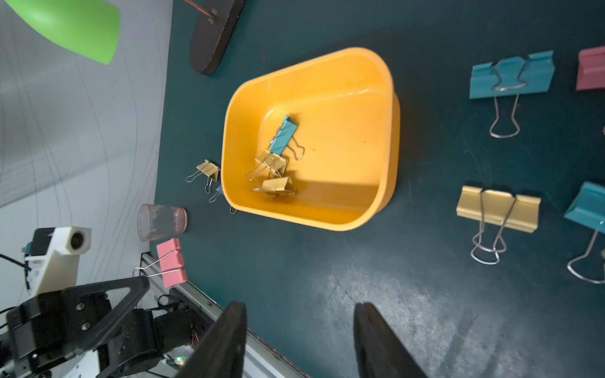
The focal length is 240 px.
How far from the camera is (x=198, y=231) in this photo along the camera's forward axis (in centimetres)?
49.1

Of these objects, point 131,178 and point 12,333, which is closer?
point 12,333

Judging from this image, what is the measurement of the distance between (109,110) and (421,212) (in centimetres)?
71.7

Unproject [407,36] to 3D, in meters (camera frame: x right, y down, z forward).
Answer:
(0.114, -0.156, 0.261)

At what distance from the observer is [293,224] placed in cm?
34.1

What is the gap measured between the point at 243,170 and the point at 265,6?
27.5 centimetres

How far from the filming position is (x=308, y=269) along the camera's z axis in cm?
32.1

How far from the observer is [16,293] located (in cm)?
51.0

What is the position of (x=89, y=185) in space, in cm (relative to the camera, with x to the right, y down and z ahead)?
(-52.5, -1.0, 56.5)

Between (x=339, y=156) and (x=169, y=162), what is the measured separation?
48.8 centimetres

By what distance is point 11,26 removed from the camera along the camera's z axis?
0.440 meters

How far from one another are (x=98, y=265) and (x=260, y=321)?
0.520 metres

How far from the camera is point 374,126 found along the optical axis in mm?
275

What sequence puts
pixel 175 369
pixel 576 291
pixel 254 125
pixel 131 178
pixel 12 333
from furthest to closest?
pixel 131 178
pixel 175 369
pixel 254 125
pixel 12 333
pixel 576 291

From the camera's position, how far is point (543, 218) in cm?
19.3

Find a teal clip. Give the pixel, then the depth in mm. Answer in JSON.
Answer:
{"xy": [283, 135], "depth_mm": 341}

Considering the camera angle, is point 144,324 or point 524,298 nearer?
point 524,298

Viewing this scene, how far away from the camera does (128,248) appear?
648 millimetres
